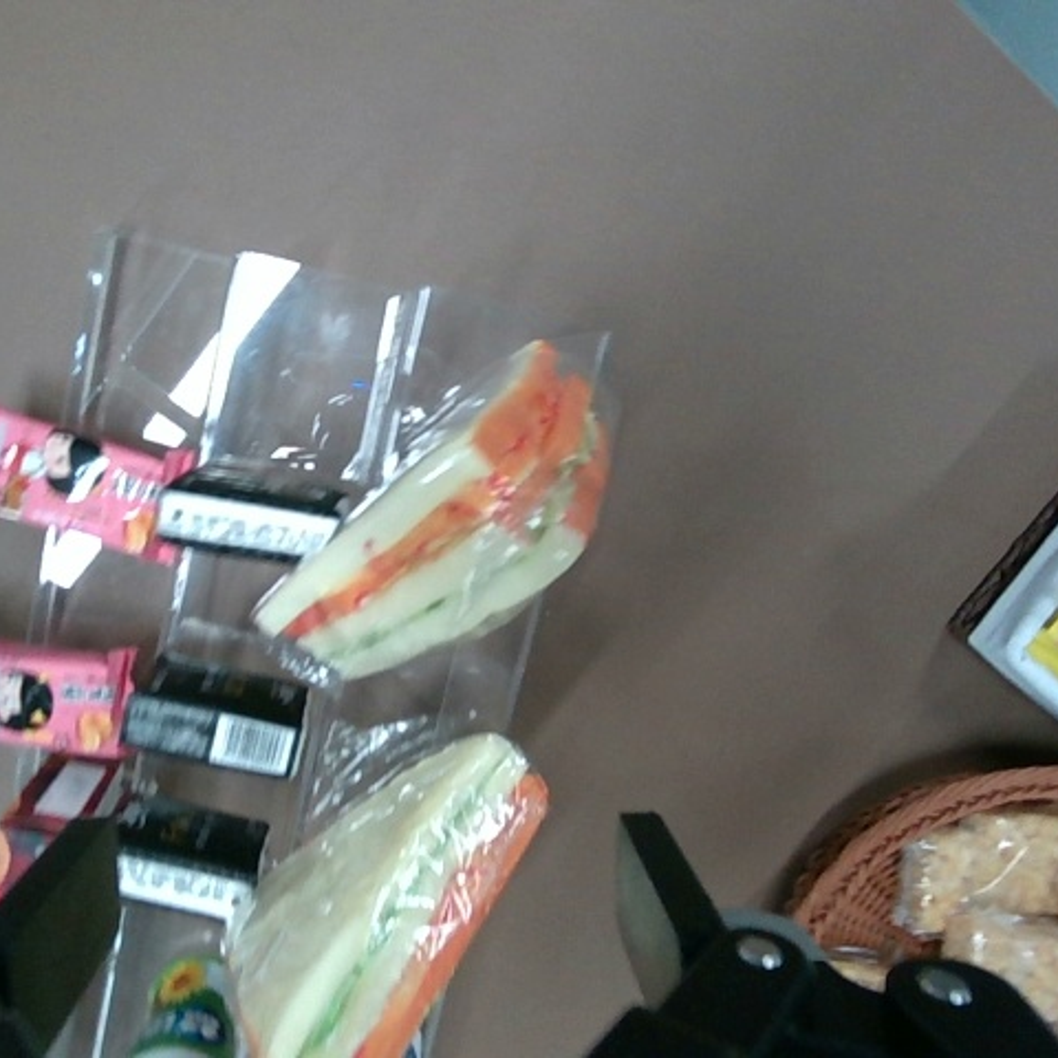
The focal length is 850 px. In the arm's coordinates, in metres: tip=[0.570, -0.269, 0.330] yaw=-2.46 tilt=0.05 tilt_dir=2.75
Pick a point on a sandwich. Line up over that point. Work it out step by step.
Sandwich: pixel (347, 942)
Where the gripper would land: (392, 619)
Offset right in the picture ~ -0.017 m
Offset up in the picture ~ -0.100 m
Picture right, in the arm's axes = (cos(yaw), sin(yaw)) = (cos(-2.46), sin(-2.46)) = (-0.777, -0.630)
Picture up, in the arm's axes = (-sin(yaw), cos(yaw)) = (0.630, -0.777)
Move = offset right * picture right + offset up * picture up = -0.017 * (-0.777, -0.630) + (-0.100) * (0.630, -0.777) = (-0.050, 0.088) m
Goal = tip + move = (0.570, -0.269) + (-0.050, 0.088) = (0.520, -0.181) m
Length of the move = sqrt((-0.050)**2 + 0.088**2) = 0.101 m
Lined up already (within 0.02 m)? 0.101 >= 0.02, so no
